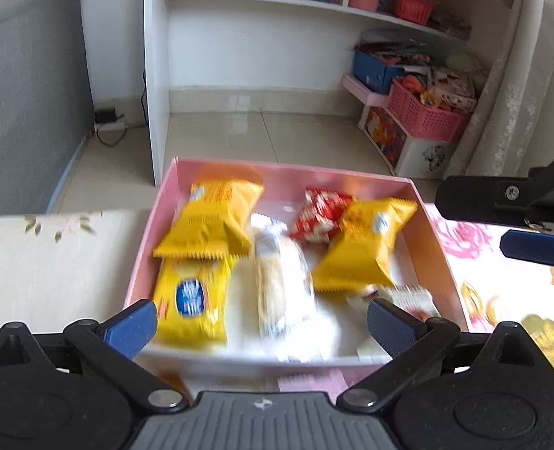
In camera coordinates, the spot at (342, 203) has a depth of 304 mm.
Seen from the camera, the spot at (361, 174) lies at a depth of 320 mm.
In camera coordinates, the spot at (100, 295) has a depth of 233 mm.
Relative to the camera, the spot at (503, 141) is deeper than the spot at (144, 381) by 599 mm.
In camera coordinates, the spot at (393, 263) has a depth of 302 mm.
The spot at (173, 60) sits 917 mm from the camera.
